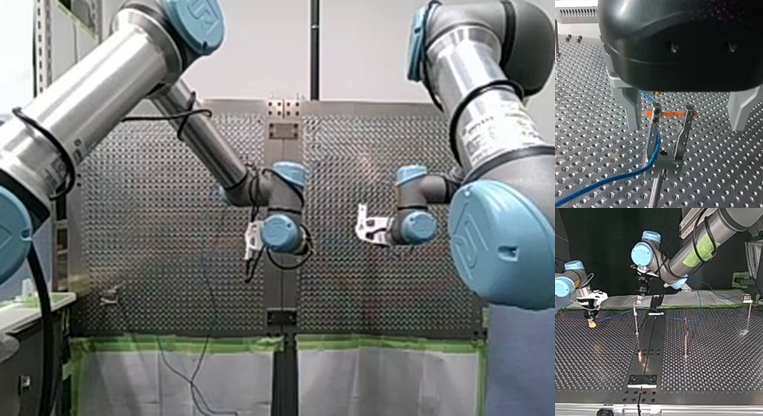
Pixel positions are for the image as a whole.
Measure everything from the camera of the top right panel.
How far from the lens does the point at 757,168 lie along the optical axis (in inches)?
15.49

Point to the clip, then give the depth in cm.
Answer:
(668, 143), 41.5 cm

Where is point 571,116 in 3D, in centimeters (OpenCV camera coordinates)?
(-14.4, 2.1, 44.2)

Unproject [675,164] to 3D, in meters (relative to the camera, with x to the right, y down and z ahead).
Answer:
(0.013, 0.047, 0.205)

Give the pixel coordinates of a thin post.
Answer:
(655, 192)

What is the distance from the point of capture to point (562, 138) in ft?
1.291

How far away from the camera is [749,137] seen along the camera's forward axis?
0.463m

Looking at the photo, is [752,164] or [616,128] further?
[616,128]

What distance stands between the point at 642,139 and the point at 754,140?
19.8cm

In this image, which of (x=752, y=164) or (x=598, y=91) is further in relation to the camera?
(x=598, y=91)

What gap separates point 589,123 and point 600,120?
0.063 feet

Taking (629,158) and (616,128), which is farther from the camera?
(616,128)

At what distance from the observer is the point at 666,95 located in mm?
551

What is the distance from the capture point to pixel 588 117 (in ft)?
1.465

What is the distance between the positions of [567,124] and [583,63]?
24.6cm

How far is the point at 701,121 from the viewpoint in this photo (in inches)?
19.06

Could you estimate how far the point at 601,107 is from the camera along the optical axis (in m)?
0.479

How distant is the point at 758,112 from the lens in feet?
1.804

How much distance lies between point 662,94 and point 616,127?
0.510 ft
